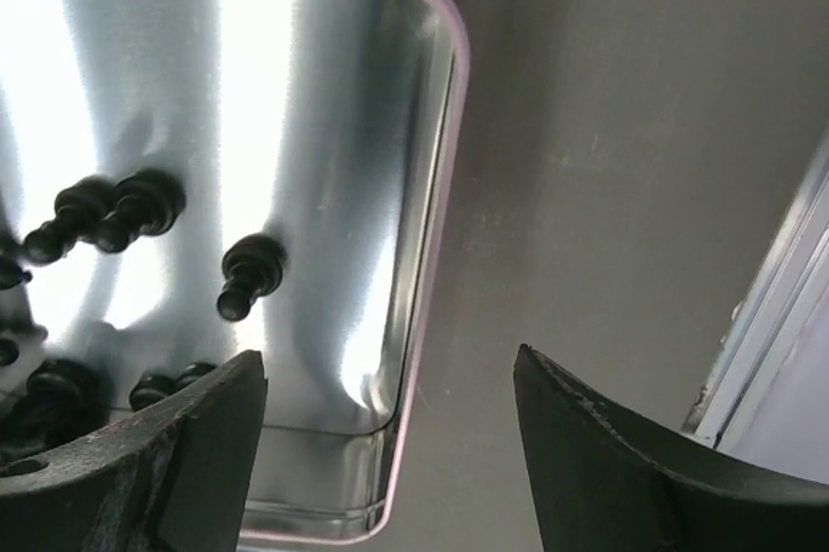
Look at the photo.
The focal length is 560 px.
the black chessman seen at (254, 261) ahead of fingertips along the gripper's axis (millimeters) = 46
gripper lateral delta to the black chessman seen at (254, 261) (millimeters) = left 47
